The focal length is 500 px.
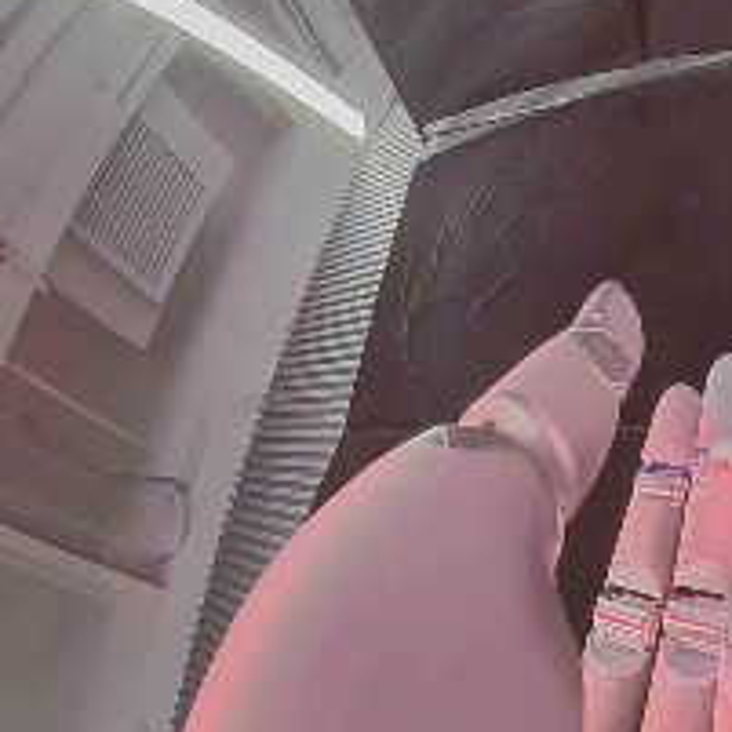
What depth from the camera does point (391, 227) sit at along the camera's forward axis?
1486mm

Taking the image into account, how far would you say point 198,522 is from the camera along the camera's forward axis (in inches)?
67.90

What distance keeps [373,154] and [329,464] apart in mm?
959

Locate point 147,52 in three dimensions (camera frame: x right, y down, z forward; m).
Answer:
(-0.626, -0.689, 1.297)

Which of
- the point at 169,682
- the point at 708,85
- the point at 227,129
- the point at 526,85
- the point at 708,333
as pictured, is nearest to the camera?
the point at 708,333

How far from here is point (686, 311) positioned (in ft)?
2.324

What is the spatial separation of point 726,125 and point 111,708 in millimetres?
2222

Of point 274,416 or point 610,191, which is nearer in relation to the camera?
point 610,191

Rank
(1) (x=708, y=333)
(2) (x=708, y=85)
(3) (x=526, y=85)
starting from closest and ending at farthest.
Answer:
(1) (x=708, y=333) < (2) (x=708, y=85) < (3) (x=526, y=85)

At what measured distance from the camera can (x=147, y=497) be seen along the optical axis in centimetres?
177.9

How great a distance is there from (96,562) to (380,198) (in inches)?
53.93

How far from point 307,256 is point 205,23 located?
73.3 cm

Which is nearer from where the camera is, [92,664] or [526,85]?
[526,85]

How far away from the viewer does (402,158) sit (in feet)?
5.319

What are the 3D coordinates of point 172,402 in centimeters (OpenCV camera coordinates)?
(-71.1, 8.1, 182.6)

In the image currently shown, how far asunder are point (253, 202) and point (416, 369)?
120.8cm

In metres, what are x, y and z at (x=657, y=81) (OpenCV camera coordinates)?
(0.601, -0.554, 0.952)

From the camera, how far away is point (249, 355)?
74.68 inches

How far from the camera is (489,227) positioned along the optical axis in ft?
3.795

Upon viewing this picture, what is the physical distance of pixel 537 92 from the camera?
1.234m

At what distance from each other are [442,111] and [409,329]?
55.1cm

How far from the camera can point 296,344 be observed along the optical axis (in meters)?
1.660

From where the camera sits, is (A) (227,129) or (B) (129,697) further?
(A) (227,129)
